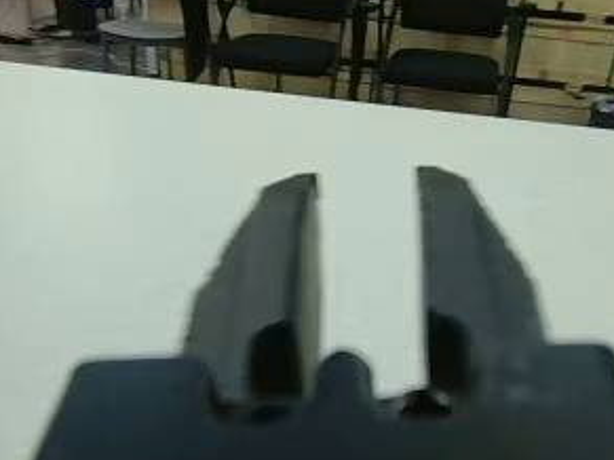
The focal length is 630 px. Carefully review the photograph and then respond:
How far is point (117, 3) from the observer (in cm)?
342.7

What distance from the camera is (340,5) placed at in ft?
8.186

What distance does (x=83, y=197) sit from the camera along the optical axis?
1.403ft

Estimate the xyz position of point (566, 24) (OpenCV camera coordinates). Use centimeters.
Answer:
(111.9, -88.9, 260.1)

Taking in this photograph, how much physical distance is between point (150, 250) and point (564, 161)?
359 millimetres

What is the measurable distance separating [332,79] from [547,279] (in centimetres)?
221.4

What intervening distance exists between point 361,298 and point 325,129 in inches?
10.69

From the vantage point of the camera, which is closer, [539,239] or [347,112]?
[539,239]

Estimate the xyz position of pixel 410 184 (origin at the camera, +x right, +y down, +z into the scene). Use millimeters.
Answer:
(79, -35, 470)

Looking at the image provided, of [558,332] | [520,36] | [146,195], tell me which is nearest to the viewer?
[558,332]

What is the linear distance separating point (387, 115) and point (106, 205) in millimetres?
310

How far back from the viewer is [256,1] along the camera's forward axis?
2.583 meters

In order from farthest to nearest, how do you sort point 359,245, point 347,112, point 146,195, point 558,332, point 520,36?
point 520,36, point 347,112, point 146,195, point 359,245, point 558,332

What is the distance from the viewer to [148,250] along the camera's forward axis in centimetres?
37.1

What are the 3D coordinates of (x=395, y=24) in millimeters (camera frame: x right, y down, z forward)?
(379, -880, 2630)

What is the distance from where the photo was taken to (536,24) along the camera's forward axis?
2.629 m

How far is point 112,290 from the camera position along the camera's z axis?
1.091 feet

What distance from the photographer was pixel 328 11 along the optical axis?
2.521 m

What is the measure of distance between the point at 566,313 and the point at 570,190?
180 millimetres

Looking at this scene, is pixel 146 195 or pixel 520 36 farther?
pixel 520 36

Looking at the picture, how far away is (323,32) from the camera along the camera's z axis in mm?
2628

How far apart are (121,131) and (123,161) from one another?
7.0 cm

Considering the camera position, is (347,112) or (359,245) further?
(347,112)
